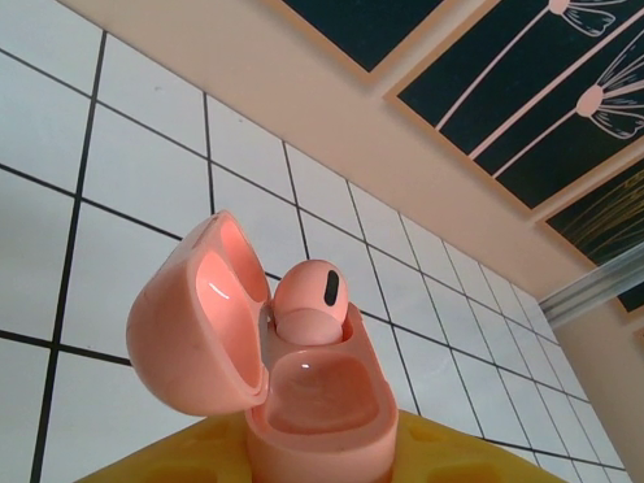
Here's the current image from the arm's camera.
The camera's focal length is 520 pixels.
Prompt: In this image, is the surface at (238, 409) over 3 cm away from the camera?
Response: Yep.

